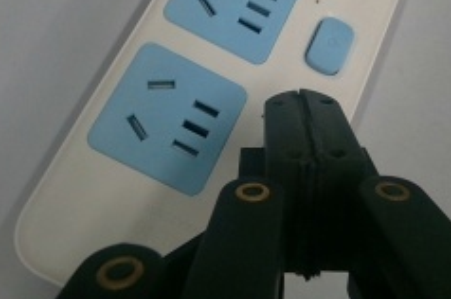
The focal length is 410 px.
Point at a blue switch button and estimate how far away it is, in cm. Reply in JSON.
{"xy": [330, 44], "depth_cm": 12.9}
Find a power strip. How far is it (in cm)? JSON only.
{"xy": [264, 25], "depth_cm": 12.9}
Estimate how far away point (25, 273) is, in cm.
12.7
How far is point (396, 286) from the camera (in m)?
0.06
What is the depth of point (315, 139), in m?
0.08
